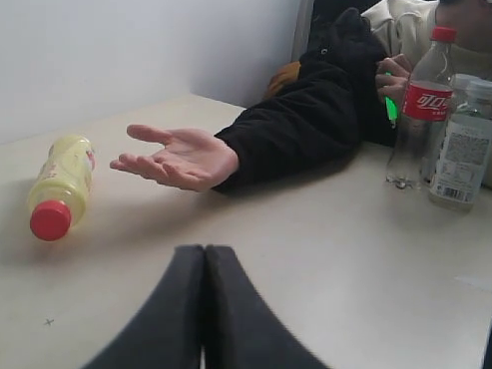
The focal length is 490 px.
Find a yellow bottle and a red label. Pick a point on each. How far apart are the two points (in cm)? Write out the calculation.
Yellow bottle: pixel (60, 182), depth ~ 54.5 cm
Red label: pixel (425, 107), depth ~ 67.6 cm
Difference across the image ~ 47.1 cm
Depth difference = 67.6 - 54.5 = 13.1 cm
Straight-line distance = sqrt(difference across the image**2 + depth difference**2) = sqrt(47.1**2 + 13.1**2) = 48.9 cm
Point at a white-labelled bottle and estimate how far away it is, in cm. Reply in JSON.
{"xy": [463, 148], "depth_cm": 67.0}
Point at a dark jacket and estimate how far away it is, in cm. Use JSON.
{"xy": [324, 103], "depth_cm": 80.0}
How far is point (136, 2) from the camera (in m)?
0.935
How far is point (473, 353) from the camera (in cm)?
42.6
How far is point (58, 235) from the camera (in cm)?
52.4
